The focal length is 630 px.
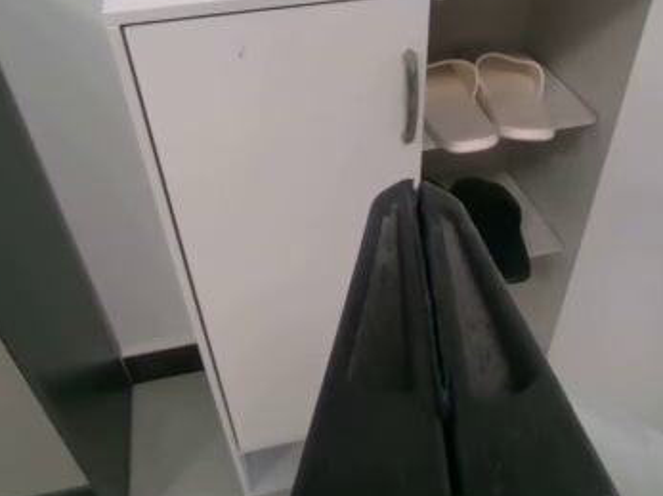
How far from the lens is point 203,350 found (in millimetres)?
639

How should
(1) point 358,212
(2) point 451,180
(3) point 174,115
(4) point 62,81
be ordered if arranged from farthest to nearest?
(2) point 451,180 > (4) point 62,81 > (1) point 358,212 > (3) point 174,115

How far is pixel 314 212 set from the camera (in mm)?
553

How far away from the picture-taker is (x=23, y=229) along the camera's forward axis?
652 mm

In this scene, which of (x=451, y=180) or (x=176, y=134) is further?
(x=451, y=180)

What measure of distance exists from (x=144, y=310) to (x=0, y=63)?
0.38 metres

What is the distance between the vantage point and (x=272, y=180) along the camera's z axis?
520 mm

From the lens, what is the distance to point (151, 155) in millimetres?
480

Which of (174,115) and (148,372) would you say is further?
(148,372)

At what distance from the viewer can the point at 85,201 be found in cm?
77.5

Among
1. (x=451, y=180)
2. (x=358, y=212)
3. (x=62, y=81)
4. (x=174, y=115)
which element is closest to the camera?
(x=174, y=115)

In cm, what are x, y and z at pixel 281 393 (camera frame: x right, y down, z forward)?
(-5.5, 16.2, 72.0)

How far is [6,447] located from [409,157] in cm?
50.8

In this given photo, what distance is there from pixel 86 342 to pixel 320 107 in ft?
1.60

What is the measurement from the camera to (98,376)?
32.66 inches

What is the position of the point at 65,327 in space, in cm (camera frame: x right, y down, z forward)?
(-29.5, 8.8, 73.0)

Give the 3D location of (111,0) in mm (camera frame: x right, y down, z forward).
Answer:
(-143, -162, 420)

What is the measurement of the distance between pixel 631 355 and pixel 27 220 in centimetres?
66.9

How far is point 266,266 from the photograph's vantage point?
582 mm

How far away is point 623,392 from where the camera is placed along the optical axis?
75.9cm

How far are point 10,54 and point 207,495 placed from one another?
1.944 ft

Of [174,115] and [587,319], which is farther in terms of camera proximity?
[587,319]

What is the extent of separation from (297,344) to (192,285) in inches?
5.59
